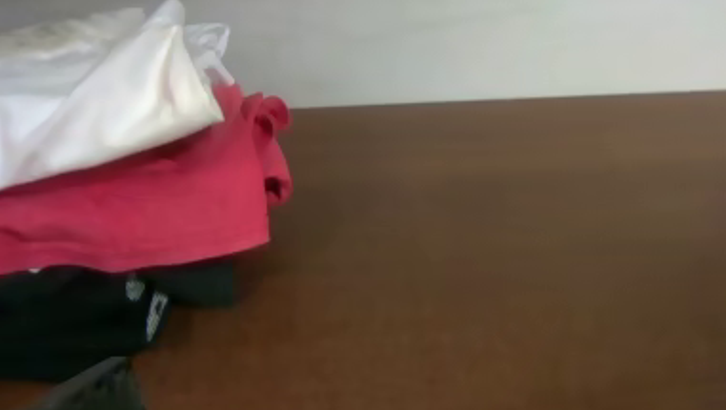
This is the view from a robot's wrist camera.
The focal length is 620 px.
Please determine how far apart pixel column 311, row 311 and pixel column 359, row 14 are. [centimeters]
Best guess: 31.6 centimeters.
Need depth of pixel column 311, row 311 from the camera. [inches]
Its depth is about 14.8 inches.
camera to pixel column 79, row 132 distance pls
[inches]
It's 12.6 inches away.
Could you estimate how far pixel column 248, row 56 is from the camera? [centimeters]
I'd estimate 60.1 centimeters.
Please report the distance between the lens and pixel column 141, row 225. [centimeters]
Looks like 34.4 centimeters.
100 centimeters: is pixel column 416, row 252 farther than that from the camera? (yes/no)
no
